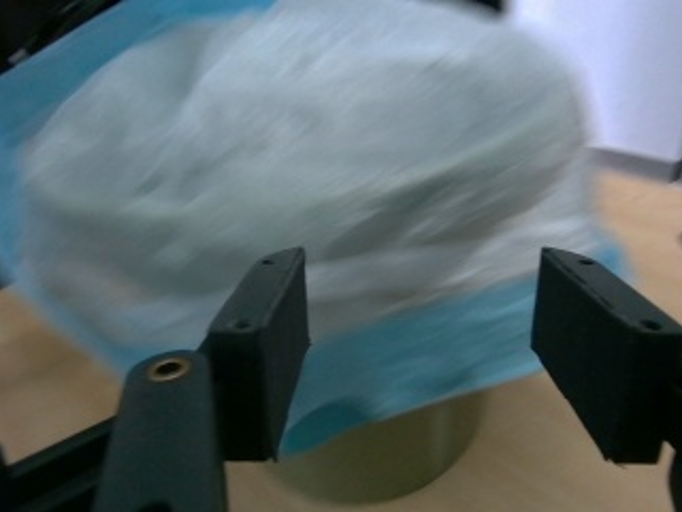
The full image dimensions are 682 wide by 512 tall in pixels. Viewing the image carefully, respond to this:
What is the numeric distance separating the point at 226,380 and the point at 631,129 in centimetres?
191.8

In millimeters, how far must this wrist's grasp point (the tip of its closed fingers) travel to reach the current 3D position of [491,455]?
195

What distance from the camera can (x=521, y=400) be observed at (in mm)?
283

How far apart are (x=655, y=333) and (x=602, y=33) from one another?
6.021 feet

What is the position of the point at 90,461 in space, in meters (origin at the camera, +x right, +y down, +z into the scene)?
(-0.034, 0.028, 0.067)

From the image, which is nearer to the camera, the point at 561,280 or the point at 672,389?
the point at 672,389

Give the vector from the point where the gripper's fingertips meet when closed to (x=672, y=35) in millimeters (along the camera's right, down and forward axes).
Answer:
(1029, -705, 1257)

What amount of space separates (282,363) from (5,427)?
0.36 metres

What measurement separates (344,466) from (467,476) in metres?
0.07

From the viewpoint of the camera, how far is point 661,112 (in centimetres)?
149.8

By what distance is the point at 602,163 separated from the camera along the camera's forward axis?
67.48 inches

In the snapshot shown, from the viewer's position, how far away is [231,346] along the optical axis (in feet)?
0.23

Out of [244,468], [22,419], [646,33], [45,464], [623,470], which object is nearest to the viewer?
[45,464]

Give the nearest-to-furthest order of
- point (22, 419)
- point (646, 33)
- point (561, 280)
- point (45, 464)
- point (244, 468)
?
point (45, 464) → point (561, 280) → point (244, 468) → point (22, 419) → point (646, 33)

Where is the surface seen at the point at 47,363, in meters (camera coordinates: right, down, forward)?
(-0.232, 0.086, 0.388)

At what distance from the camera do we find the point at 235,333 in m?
0.07

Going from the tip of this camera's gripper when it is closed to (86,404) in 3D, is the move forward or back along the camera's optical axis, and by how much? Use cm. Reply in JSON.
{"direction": "forward", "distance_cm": 23.4}

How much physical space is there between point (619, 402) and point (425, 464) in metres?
0.19

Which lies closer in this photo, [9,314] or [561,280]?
[561,280]

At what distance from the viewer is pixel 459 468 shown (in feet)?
0.84

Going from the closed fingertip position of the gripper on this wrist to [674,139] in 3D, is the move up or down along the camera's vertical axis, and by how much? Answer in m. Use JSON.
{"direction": "up", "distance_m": 0.413}

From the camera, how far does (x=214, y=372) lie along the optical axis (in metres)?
0.07

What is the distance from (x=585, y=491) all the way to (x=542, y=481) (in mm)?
21

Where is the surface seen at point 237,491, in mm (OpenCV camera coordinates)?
(-58, 134, 270)

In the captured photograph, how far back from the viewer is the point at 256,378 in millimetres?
72

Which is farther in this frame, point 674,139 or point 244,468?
point 674,139

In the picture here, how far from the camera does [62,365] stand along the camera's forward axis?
384mm
